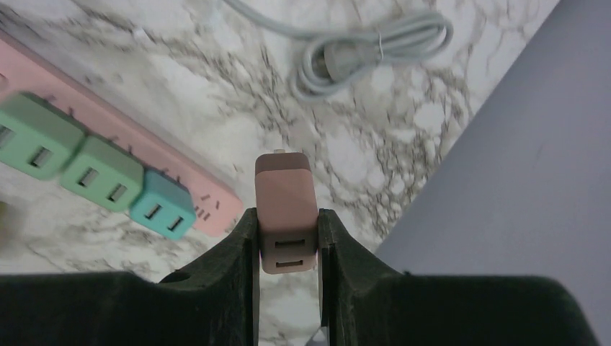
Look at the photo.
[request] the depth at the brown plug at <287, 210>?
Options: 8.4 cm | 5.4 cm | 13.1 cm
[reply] 13.1 cm
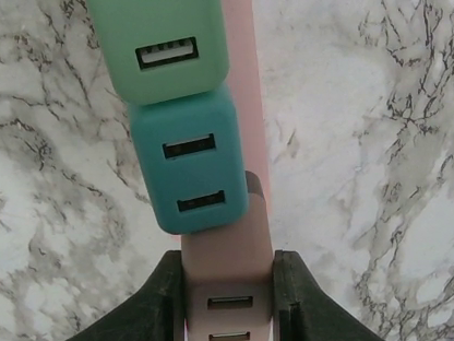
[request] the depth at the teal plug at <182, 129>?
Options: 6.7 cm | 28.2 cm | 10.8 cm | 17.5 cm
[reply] 10.8 cm
